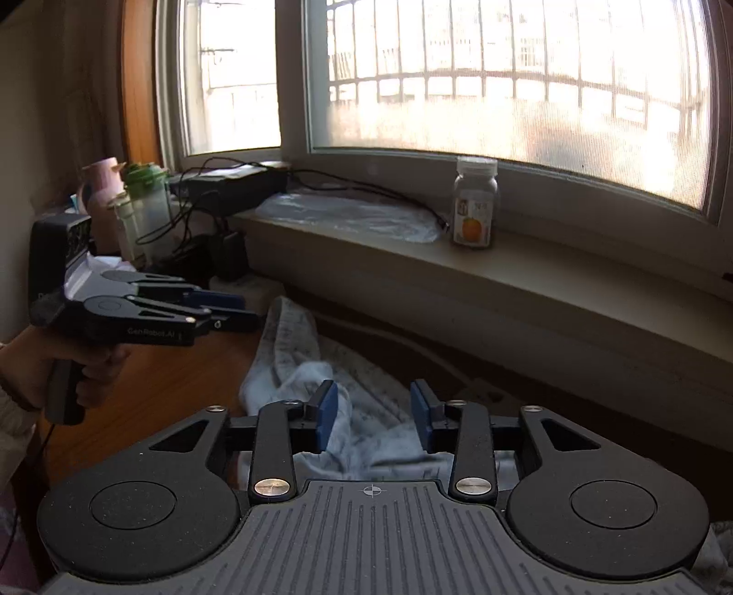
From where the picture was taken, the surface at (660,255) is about 238 mm away.
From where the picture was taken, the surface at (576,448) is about 72 mm away.
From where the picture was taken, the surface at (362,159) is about 416 mm away.
